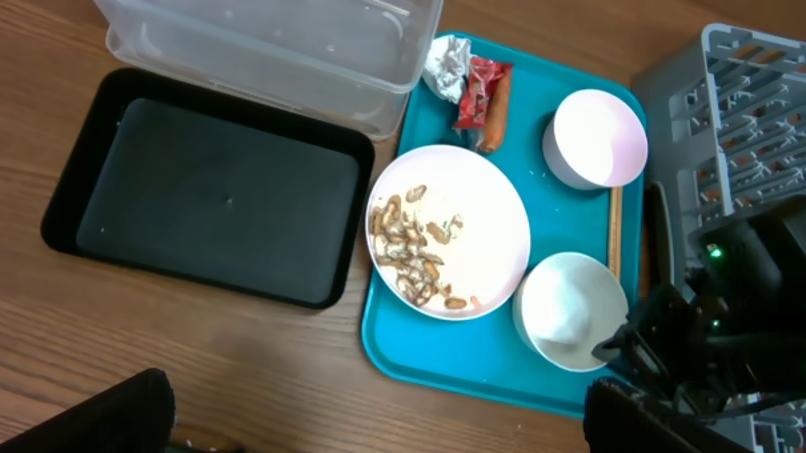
Is the white bowl seen at x=570, y=288 closer to the image's right edge than to its left edge?
yes

If the black tray seen at x=212, y=187 were shoved to the right across the picture, would it head toward the edge or the middle?
the middle

Which way should the camera turn, left or right, for the black tray seen at x=212, y=187 to leave the frame before whatever is at the centre of the current view does?
right

